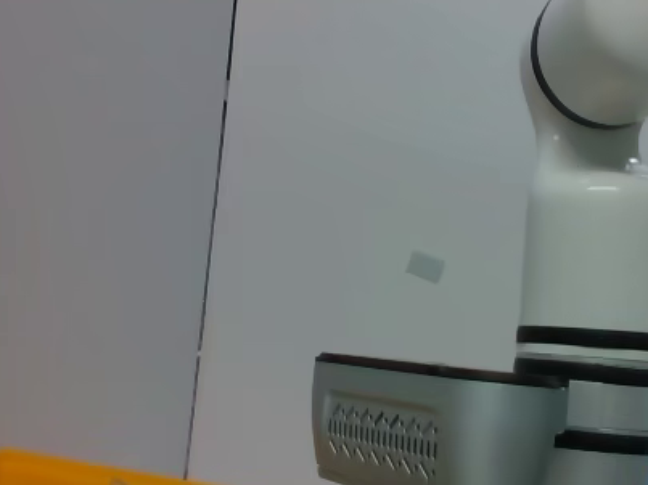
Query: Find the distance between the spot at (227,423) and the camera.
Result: 86.6 centimetres.
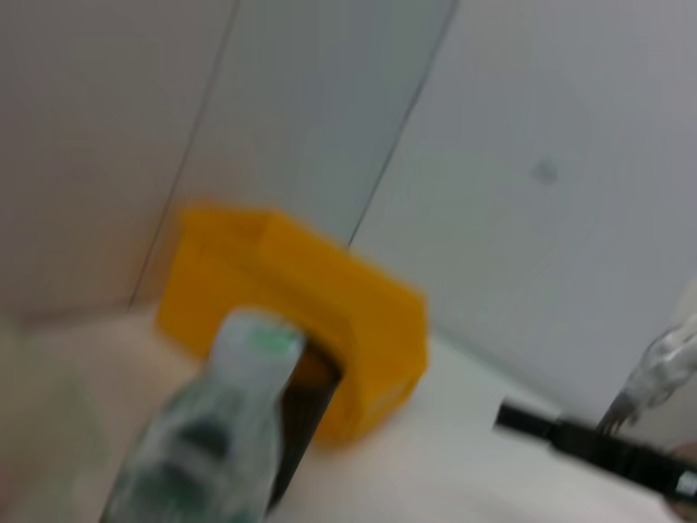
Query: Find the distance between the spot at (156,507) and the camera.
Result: 25.1 centimetres.
